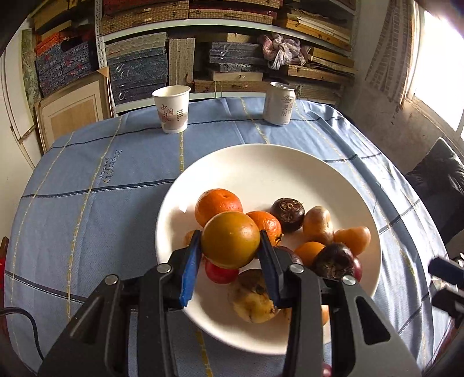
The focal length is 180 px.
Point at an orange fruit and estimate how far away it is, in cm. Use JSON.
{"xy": [213, 202], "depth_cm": 15.9}
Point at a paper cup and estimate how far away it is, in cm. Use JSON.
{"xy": [171, 100], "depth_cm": 26.8}
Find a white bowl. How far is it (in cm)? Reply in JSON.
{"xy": [261, 173], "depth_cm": 24.4}
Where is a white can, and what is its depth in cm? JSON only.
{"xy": [281, 97], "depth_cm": 31.9}
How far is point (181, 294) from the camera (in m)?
0.065
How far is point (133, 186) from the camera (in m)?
0.228
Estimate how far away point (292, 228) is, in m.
0.176
